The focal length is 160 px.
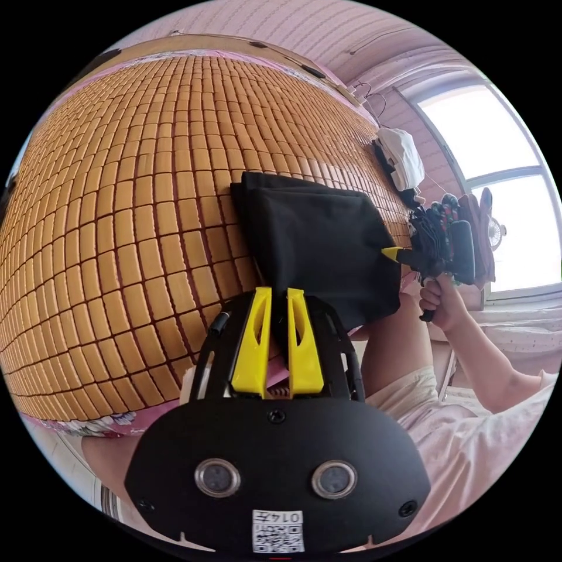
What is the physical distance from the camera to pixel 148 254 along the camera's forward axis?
12.8cm

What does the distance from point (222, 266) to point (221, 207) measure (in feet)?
0.231

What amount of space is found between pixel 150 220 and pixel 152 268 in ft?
0.172

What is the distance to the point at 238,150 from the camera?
186mm

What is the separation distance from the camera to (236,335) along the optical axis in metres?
0.081

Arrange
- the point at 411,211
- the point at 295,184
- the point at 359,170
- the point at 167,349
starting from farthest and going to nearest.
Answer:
the point at 411,211, the point at 359,170, the point at 295,184, the point at 167,349

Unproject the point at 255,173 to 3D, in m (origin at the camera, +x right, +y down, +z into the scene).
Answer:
(-0.034, -0.143, 0.179)

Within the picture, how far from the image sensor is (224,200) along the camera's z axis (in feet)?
0.568

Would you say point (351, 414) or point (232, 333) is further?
point (232, 333)

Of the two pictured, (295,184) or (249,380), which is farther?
(295,184)

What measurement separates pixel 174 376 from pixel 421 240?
73.1 centimetres

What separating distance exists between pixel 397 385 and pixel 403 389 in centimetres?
1.6

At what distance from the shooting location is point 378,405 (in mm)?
236

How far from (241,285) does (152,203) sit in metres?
0.137

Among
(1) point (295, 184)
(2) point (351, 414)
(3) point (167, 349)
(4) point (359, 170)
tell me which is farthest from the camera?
(4) point (359, 170)

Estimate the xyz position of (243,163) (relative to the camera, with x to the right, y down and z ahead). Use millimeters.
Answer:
(-55, -172, 189)

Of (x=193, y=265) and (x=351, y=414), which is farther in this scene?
(x=193, y=265)

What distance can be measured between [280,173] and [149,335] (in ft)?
0.879

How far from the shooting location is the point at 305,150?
0.250 meters

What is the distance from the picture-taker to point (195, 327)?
147 mm

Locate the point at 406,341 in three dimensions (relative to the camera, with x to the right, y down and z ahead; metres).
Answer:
(0.295, 0.129, 0.313)

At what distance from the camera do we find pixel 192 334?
0.145 metres

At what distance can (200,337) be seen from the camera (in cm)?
14.8
